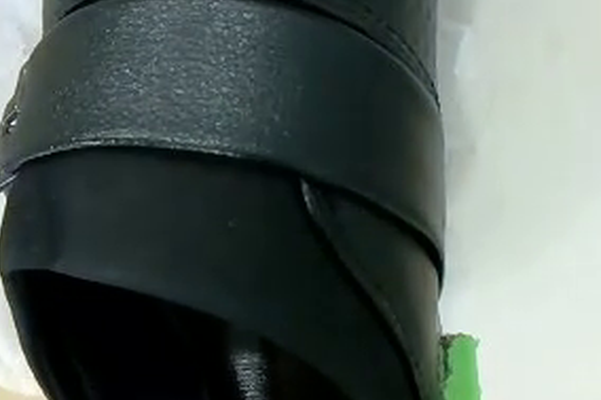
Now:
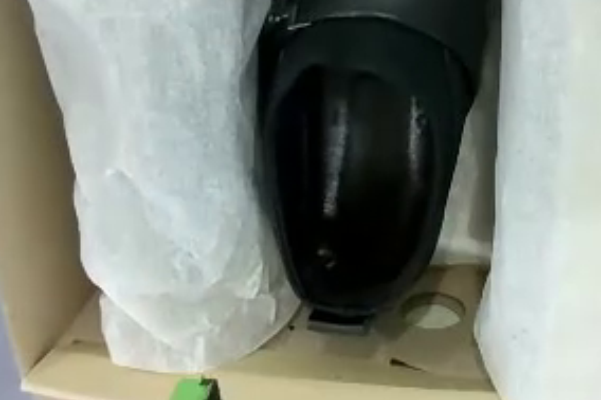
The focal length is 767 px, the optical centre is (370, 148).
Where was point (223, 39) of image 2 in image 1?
hidden
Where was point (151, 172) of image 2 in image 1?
hidden
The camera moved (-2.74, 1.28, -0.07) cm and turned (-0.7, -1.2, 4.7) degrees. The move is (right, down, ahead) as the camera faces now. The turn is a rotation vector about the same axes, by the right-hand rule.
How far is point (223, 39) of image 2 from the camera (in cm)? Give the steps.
Match in image 1: hidden, so can't triangulate
Depth ≈ 23.0 cm
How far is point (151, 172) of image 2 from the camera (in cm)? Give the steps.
Match in image 1: hidden, so can't triangulate
Depth ≈ 24.1 cm
